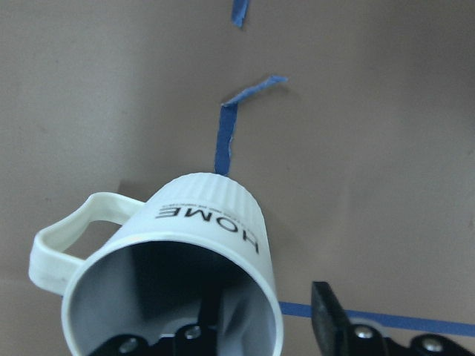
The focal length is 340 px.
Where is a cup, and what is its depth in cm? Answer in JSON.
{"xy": [121, 298], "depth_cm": 16.8}
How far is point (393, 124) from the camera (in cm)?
20.1
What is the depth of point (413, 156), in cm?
20.6
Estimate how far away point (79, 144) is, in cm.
20.9
